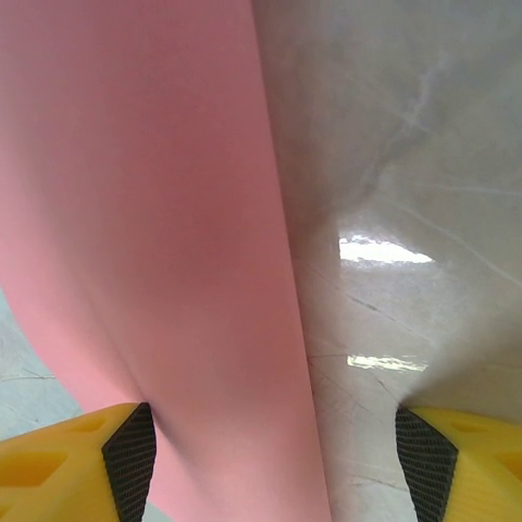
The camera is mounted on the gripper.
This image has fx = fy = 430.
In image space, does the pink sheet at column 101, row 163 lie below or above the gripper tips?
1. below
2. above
2. above
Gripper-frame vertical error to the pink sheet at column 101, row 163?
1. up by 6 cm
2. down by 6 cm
1. up by 6 cm
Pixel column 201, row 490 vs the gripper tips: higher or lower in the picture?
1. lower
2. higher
1. lower
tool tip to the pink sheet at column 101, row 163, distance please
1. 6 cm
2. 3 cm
1. 6 cm
